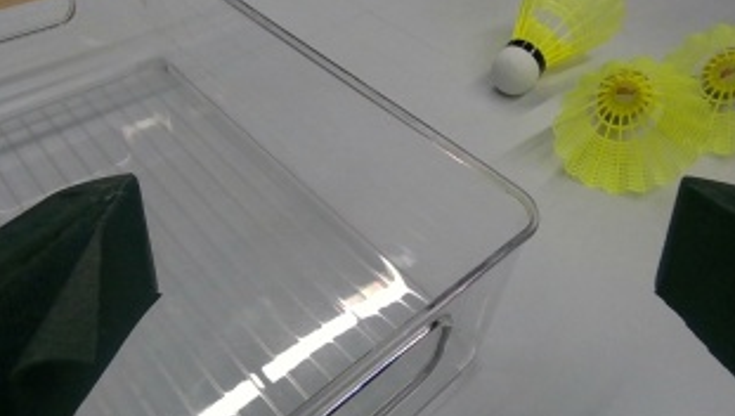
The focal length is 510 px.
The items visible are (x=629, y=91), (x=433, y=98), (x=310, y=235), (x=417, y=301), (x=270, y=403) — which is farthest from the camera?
(x=433, y=98)

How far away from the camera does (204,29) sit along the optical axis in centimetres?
23.8

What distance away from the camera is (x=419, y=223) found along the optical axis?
0.752ft

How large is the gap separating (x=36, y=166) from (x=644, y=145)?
0.960 ft

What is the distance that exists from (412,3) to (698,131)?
0.689 ft

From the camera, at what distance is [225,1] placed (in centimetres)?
20.3

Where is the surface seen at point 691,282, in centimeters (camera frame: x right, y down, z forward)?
(5.2, 1.2, 8.0)

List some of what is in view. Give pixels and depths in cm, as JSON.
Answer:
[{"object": "bin", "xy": [497, 192], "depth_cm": 13.9}]

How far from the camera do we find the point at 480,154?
26.2 centimetres

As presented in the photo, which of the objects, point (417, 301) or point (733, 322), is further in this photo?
point (417, 301)

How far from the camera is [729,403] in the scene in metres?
0.176

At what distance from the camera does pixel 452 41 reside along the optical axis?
1.102ft

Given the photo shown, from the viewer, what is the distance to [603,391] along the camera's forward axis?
17.8 centimetres

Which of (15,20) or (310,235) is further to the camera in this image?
(15,20)

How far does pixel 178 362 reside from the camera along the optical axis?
18.1cm

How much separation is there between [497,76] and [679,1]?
0.213m

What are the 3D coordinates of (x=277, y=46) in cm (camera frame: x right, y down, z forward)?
(-3.2, -5.9, 18.9)

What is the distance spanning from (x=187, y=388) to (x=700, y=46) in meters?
0.271
